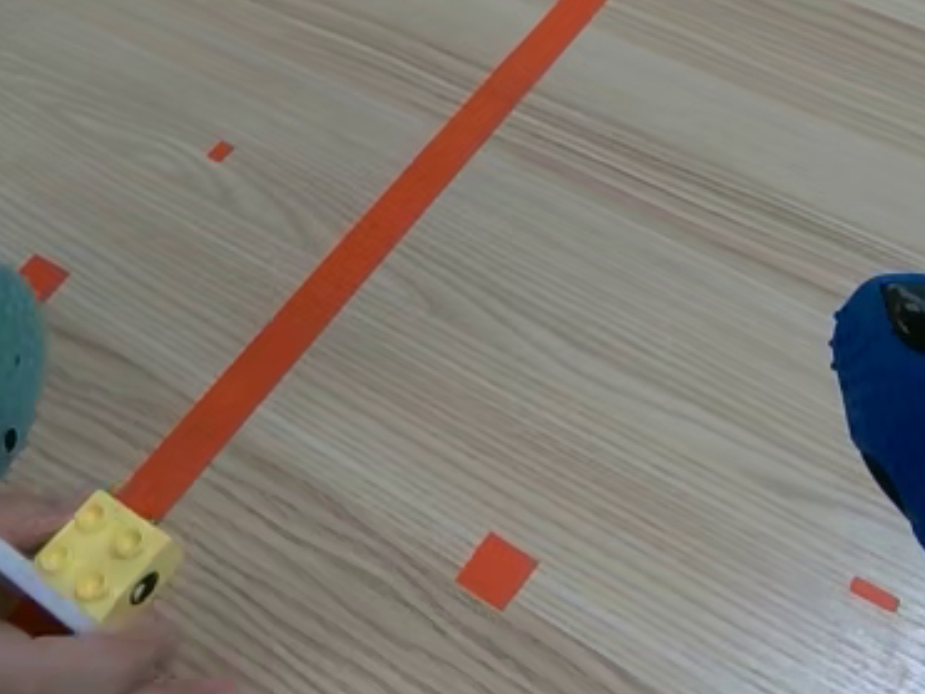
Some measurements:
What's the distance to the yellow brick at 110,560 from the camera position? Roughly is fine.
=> 295 mm
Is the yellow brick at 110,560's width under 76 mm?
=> yep
